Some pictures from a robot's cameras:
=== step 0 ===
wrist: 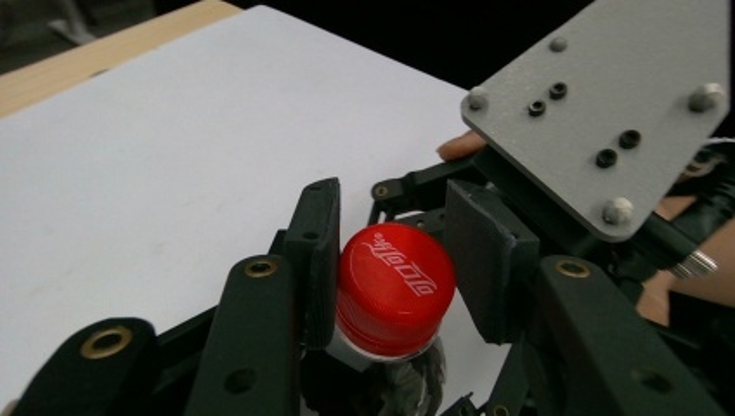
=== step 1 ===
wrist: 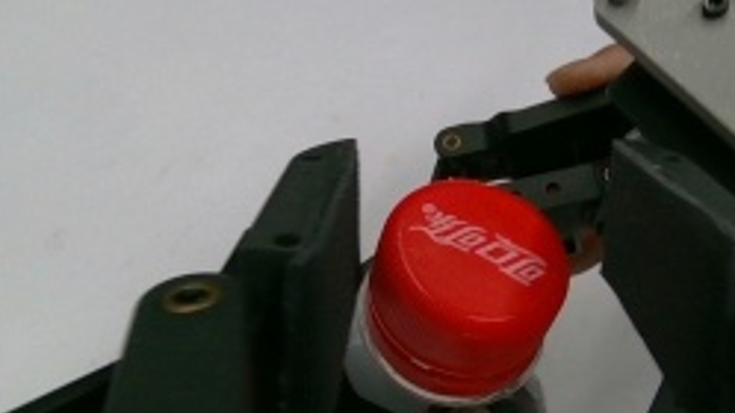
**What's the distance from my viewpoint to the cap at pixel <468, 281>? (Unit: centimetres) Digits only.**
10.3

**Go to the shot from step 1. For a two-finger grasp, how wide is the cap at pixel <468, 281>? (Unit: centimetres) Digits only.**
3.1

